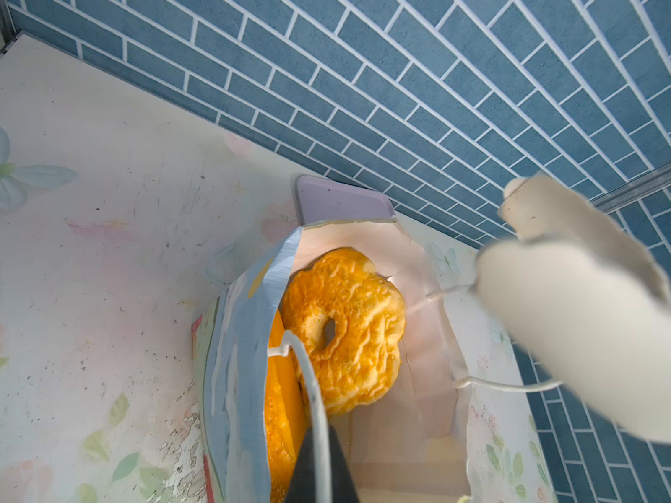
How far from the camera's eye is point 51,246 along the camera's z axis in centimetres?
31.7

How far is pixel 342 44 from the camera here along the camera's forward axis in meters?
0.458

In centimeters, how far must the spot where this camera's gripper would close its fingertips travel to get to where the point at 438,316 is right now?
14.5

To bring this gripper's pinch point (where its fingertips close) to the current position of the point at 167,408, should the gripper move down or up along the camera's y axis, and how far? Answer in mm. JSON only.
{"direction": "down", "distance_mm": 111}

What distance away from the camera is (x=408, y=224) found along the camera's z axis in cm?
75.9

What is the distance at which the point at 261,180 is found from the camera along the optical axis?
55.5cm

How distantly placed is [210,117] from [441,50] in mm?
399

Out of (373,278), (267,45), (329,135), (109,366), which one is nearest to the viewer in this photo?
(373,278)

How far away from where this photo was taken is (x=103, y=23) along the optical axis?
41.2 centimetres

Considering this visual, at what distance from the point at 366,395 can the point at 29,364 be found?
33.8 centimetres

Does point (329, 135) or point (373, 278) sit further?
point (329, 135)

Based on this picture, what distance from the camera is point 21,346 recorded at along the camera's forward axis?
264mm

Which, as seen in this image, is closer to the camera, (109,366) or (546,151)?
(109,366)

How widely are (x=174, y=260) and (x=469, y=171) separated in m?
0.629

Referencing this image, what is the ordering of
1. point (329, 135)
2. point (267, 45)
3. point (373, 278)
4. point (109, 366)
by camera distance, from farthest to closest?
point (329, 135), point (267, 45), point (109, 366), point (373, 278)

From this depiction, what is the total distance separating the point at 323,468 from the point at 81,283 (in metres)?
0.389

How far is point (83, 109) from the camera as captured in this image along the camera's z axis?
42.1 centimetres

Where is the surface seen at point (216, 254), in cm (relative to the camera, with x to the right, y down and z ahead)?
(-18.4, 0.6, 42.7)

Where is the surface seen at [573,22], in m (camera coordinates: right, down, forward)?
(0.336, -0.302, 0.451)

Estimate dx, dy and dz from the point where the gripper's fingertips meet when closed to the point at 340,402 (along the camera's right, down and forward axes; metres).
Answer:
(0.010, 0.047, 0.115)

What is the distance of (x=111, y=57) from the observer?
1.437 ft

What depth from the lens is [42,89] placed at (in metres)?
0.402

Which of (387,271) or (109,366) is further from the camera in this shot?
(109,366)

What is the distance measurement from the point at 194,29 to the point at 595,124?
0.722 m

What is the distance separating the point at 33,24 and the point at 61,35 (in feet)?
0.108

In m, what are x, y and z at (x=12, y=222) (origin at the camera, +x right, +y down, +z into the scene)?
(-0.372, -0.032, 0.308)

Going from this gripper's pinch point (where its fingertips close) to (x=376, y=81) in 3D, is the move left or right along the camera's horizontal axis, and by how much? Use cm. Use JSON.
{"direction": "right", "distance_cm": 7.4}
